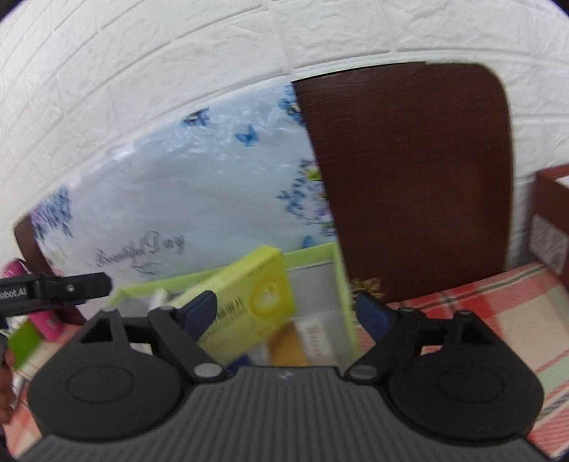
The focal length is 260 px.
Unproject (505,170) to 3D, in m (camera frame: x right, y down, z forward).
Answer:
(0.225, -0.062, 0.196)

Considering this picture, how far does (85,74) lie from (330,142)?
1.038 feet

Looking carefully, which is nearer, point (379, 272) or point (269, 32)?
point (269, 32)

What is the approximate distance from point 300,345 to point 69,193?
1.140 feet

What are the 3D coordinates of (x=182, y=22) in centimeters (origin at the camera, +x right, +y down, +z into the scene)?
(-10.5, -21.2, 19.1)

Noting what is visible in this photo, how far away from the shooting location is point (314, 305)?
276 millimetres

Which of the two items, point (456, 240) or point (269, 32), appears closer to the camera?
point (269, 32)

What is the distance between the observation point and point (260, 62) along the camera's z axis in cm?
20.8

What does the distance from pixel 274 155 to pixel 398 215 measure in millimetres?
127

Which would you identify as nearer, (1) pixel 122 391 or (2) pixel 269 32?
(1) pixel 122 391

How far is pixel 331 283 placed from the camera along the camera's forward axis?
0.26 m

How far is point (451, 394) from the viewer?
0.04 metres

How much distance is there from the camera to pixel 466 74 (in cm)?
16.7

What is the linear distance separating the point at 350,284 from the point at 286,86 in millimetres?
206

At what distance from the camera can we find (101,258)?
0.998 feet

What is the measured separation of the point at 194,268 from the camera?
28.6 centimetres

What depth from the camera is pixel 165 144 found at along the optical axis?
228mm

